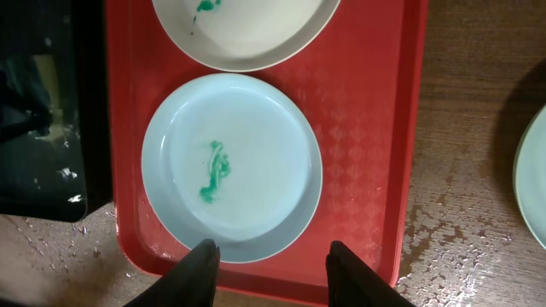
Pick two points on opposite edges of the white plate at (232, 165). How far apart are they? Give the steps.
Physical span ≈ 19.0 cm
Edge pixels: (146, 133), (318, 200)
Span in the image = sqrt((318 - 146)^2 + (200 - 133)^2) = 185 px
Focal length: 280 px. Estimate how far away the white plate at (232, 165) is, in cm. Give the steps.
Distance from the camera = focal length * physical span / span in the image = 280 * 19.0 / 185 = 28.8 cm
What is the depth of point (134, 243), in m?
0.32
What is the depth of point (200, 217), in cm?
30.2
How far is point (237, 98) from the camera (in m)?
0.28
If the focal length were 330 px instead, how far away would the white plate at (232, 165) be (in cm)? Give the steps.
Distance from the camera = focal length * physical span / span in the image = 330 * 19.0 / 185 = 33.9 cm
